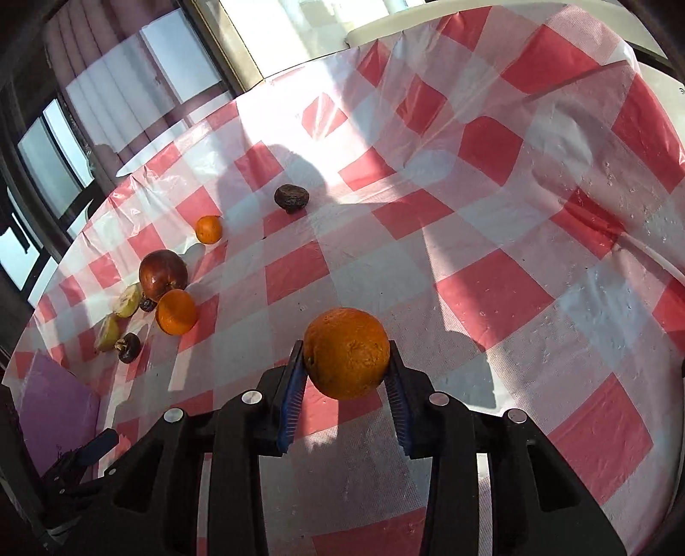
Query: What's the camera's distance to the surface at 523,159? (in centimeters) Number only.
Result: 16.0
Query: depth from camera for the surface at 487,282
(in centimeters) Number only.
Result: 14.4
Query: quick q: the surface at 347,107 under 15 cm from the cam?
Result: Nope.
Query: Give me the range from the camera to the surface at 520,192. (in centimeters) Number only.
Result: 17.9
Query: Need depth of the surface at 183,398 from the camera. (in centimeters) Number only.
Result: 17.3
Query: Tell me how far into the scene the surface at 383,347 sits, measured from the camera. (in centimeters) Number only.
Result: 10.2
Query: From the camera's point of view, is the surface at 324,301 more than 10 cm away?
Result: Yep.
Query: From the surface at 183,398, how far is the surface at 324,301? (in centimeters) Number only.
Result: 14.3
